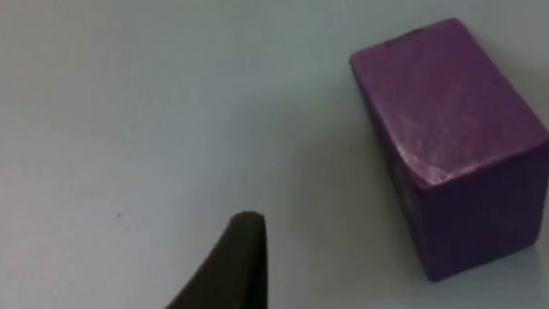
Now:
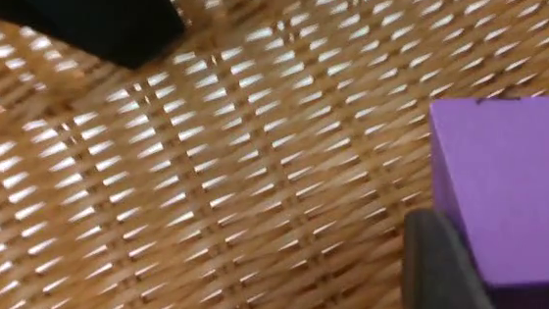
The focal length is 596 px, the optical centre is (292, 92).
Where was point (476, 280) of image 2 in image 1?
on the gripper
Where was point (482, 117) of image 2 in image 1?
moved
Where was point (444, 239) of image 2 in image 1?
on the gripper
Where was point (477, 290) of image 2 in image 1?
on the gripper
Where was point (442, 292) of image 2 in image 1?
on the gripper
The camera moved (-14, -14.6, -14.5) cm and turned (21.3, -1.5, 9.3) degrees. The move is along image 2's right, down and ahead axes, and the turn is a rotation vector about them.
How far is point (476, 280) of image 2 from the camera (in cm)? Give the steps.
Match in image 1: it moves with the camera, so can't triangulate
Depth by eye ≈ 8.5 cm
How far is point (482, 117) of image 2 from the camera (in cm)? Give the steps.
Match in image 1: it moved, so can't triangulate
Depth by eye ≈ 11.3 cm
